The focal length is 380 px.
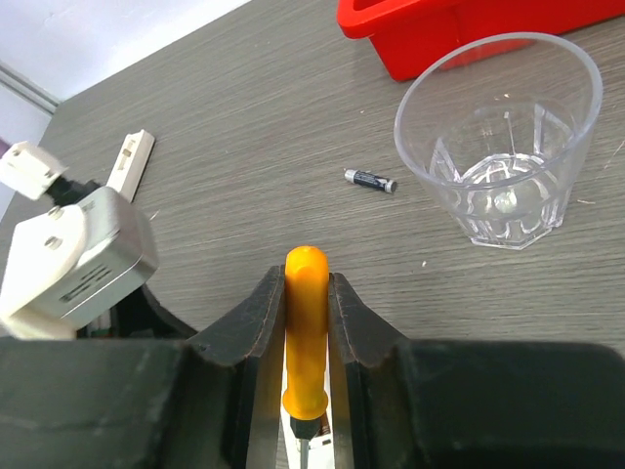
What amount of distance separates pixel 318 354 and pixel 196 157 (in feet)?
1.11

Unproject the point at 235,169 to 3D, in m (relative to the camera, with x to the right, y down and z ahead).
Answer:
(-0.078, -0.064, 0.382)

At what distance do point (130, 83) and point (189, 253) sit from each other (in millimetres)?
407

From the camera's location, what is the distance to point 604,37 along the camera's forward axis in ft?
0.81

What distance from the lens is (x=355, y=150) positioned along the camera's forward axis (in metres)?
0.31

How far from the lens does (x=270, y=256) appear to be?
1.024 feet

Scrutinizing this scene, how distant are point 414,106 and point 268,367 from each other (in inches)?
6.32

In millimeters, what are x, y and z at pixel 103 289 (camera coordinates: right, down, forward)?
(-78, 21, 141)

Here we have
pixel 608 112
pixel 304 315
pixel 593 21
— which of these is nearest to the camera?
pixel 304 315

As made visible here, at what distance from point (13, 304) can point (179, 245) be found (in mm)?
253

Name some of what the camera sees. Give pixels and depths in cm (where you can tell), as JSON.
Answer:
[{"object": "screwdriver", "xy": [305, 331], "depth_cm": 13.7}, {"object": "clear cup", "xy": [498, 136]}, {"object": "loose battery", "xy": [371, 182], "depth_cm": 28.1}]

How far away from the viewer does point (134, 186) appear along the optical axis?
1.506ft

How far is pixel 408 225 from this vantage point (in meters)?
0.26

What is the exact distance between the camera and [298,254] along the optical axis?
13.6cm

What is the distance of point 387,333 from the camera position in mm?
86

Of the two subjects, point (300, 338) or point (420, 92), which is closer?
point (300, 338)

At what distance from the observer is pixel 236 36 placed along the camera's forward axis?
497 mm

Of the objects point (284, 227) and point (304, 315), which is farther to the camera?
point (284, 227)
